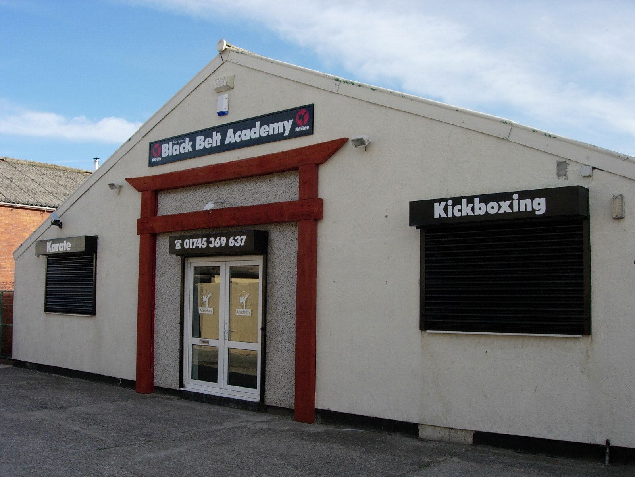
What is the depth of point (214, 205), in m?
10.91
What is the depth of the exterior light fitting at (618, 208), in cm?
708.2
